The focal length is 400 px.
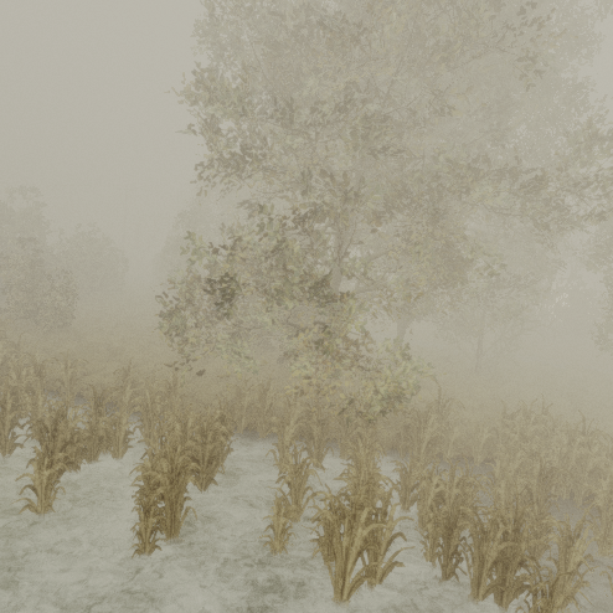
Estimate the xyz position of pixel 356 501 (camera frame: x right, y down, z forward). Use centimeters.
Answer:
(73, 290, 605)

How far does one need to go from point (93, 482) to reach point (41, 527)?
1517mm

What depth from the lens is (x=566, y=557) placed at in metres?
6.57

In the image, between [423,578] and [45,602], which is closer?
[45,602]

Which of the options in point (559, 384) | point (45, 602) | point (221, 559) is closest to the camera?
point (45, 602)

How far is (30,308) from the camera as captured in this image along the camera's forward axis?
1838cm

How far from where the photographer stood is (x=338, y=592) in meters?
6.08

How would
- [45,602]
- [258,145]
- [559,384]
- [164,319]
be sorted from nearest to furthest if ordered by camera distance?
[45,602], [258,145], [164,319], [559,384]

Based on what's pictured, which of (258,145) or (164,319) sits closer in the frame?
(258,145)

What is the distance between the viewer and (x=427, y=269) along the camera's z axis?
11864mm

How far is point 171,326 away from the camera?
427 inches

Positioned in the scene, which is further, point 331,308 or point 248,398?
point 248,398

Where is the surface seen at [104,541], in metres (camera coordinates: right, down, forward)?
(-3.67, 4.25, 7.15)

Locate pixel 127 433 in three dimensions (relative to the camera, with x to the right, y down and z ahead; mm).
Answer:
(-4313, 3030, 9402)

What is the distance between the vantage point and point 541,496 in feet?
27.5

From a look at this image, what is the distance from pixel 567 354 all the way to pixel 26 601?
98.1ft

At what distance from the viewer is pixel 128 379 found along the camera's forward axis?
11742mm

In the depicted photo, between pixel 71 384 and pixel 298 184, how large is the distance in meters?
8.89

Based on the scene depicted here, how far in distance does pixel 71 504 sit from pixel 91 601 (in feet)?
8.48

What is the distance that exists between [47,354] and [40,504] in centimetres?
1024

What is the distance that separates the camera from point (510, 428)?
10384 millimetres

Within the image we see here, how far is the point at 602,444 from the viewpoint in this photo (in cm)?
958

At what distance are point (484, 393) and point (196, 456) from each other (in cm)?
1161
